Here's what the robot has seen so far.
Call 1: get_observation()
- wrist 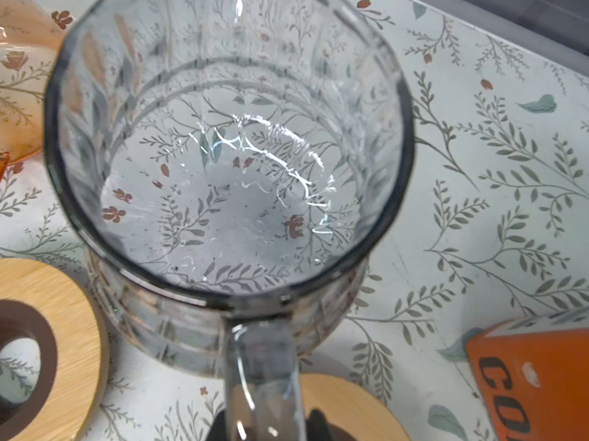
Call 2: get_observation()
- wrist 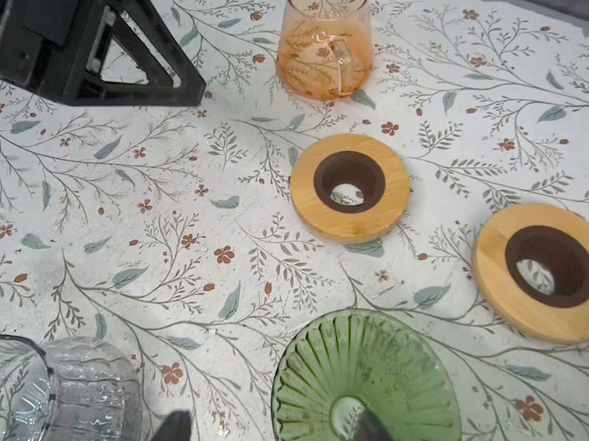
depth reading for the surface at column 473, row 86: 41 cm.
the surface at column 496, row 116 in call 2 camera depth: 39 cm.
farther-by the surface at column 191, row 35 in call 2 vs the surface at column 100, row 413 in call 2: 24 cm.
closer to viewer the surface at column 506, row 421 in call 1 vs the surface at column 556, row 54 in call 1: The surface at column 506, row 421 in call 1.
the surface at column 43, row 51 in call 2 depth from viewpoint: 15 cm.
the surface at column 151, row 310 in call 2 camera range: 31 cm.
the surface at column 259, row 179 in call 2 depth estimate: 37 cm.
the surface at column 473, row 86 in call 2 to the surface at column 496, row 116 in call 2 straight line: 4 cm.
